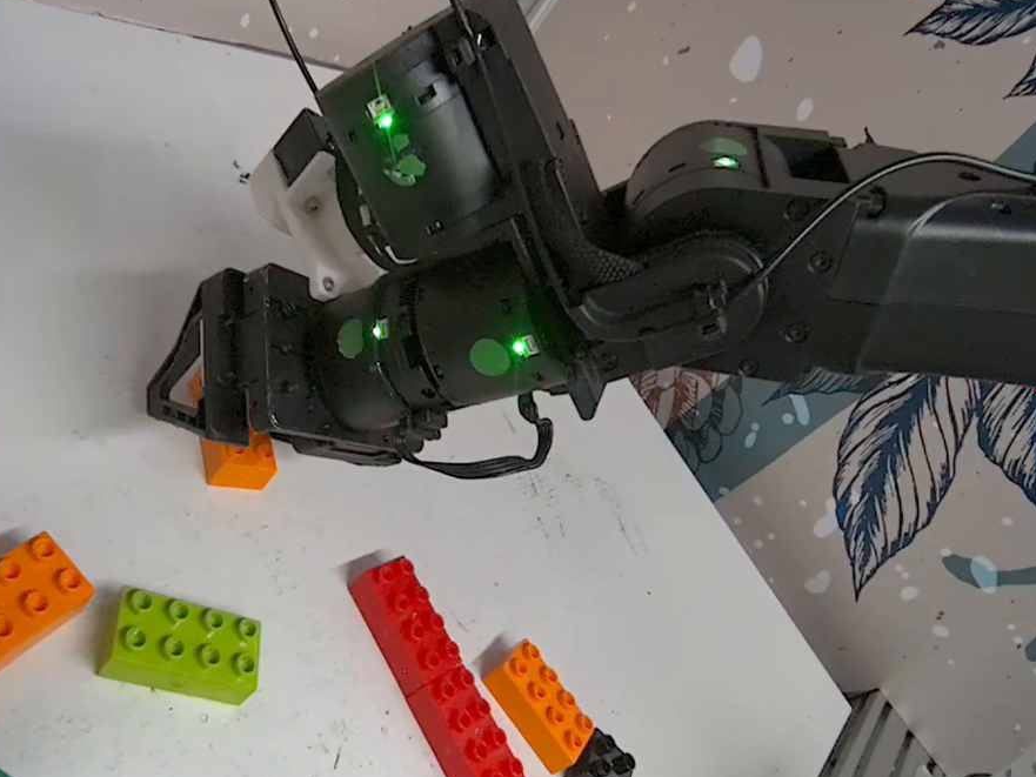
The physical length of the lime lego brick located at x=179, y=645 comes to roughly six centimetres.
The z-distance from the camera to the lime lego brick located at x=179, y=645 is thirty-three centimetres.
